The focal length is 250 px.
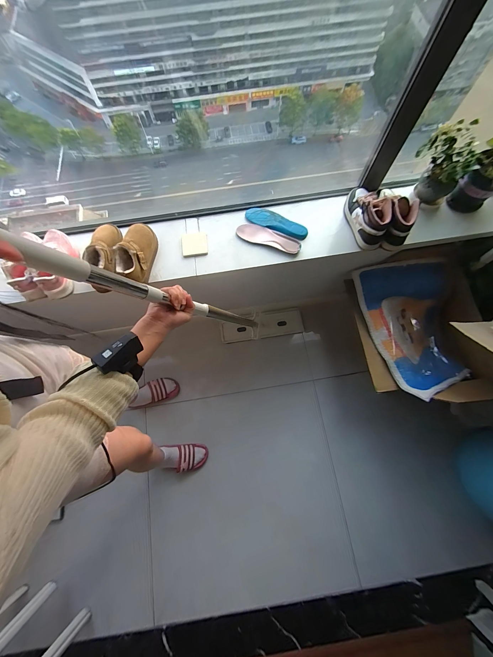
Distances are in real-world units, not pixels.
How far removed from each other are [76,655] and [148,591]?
0.280m

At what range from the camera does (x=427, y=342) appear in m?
1.086

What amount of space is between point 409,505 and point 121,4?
1.784 m

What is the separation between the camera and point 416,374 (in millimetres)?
980

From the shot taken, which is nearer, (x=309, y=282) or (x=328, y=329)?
(x=309, y=282)

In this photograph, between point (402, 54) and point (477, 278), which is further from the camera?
point (477, 278)

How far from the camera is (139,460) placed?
2.501 feet

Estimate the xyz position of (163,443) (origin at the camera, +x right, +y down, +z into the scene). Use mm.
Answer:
(-367, 513, 1129)

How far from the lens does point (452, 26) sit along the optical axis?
573 millimetres

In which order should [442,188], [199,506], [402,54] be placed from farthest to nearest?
1. [199,506]
2. [442,188]
3. [402,54]

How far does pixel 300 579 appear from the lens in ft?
3.395

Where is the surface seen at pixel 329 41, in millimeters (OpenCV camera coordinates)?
(204, -706, 626)

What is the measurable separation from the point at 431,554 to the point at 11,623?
1534 mm

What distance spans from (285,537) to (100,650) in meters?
0.821

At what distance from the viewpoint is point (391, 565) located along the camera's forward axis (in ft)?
3.354

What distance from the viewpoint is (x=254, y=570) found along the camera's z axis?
3.625 feet

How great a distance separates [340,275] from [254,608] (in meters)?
1.377

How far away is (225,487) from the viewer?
146.5cm

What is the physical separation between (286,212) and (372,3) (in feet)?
1.637

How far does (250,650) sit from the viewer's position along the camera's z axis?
95.4 centimetres

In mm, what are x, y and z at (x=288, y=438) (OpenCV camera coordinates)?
(244, 643, 1484)

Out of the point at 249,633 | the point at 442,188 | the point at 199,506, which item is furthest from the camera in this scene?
the point at 199,506

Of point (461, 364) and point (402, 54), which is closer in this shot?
point (402, 54)
